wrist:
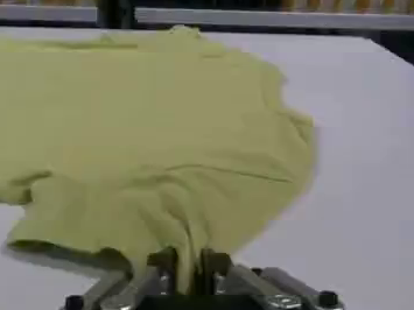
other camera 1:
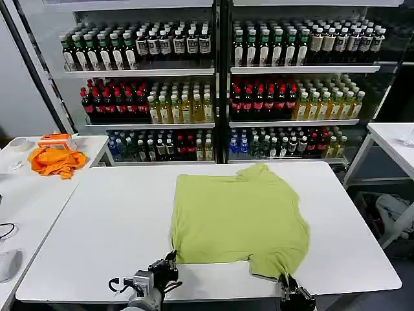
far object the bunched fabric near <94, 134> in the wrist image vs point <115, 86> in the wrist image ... point <115, 86> in the wrist image
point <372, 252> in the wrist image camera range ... 24.9cm
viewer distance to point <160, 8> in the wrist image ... 113.2cm
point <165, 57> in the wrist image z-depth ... 54.3cm
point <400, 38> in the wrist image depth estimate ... 136.3cm
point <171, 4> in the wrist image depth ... 115.1cm
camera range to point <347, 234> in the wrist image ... 26.3cm
